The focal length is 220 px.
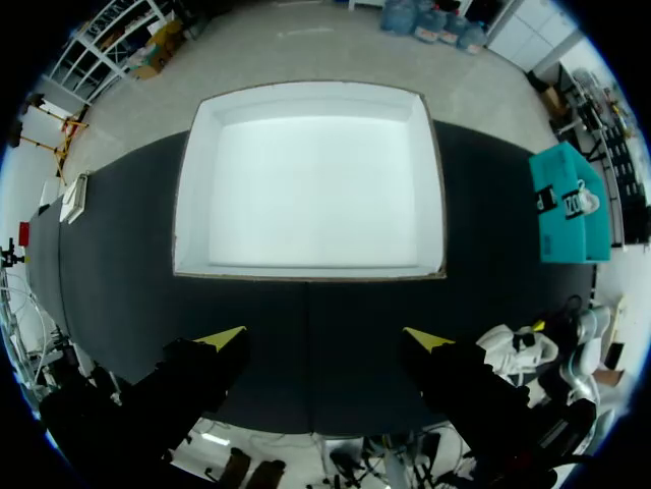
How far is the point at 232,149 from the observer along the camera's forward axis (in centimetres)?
35.5

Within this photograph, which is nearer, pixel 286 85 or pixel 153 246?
pixel 286 85

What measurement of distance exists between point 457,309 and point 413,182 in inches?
9.97

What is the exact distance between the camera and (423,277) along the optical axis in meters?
0.25

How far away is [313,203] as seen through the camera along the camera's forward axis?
0.35 meters

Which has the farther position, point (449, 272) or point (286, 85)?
point (449, 272)

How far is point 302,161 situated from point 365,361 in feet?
1.23

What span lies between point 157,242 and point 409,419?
68.0 centimetres

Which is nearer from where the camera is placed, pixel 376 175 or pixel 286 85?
pixel 286 85

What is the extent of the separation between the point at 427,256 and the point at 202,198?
0.39m

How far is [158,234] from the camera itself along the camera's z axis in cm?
35.5

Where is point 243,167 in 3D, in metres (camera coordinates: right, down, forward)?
(-0.151, -0.151, 0.354)

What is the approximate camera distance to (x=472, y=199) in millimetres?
350

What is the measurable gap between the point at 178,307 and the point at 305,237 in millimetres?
301

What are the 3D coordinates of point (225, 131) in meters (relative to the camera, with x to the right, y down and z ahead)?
(-0.206, -0.241, 0.357)

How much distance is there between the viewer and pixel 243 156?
0.35 m

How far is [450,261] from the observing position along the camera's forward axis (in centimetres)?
35.0

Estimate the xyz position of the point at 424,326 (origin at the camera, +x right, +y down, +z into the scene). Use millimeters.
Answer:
(182, 141, 349)

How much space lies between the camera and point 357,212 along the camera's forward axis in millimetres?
351

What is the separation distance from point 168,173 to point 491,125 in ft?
2.75

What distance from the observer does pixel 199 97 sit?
0.43 meters
